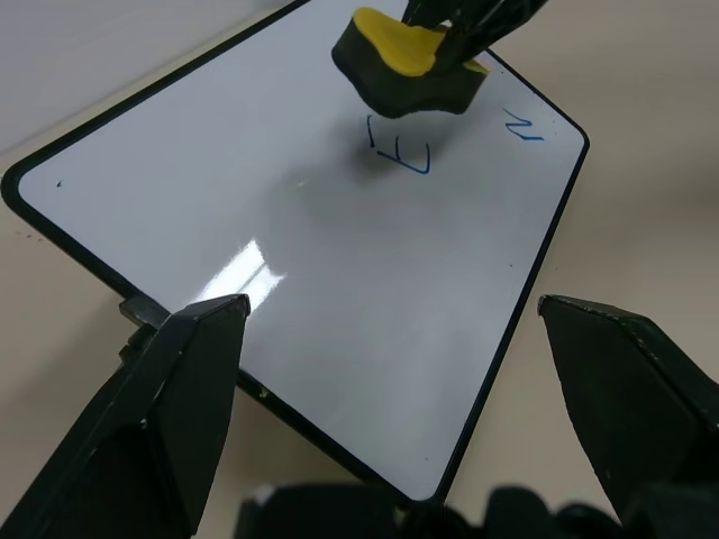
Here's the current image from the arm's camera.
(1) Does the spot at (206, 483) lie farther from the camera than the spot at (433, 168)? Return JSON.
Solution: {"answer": false}
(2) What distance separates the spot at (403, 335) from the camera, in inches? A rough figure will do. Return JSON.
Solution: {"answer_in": 7}
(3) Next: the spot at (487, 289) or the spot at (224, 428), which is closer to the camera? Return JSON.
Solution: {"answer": "spot at (224, 428)"}
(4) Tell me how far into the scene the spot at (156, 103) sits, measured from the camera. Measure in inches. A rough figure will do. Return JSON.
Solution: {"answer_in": 7}
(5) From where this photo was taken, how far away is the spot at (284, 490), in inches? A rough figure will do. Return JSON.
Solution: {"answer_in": 2}
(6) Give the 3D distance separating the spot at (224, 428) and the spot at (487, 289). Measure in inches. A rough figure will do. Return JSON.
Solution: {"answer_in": 6}
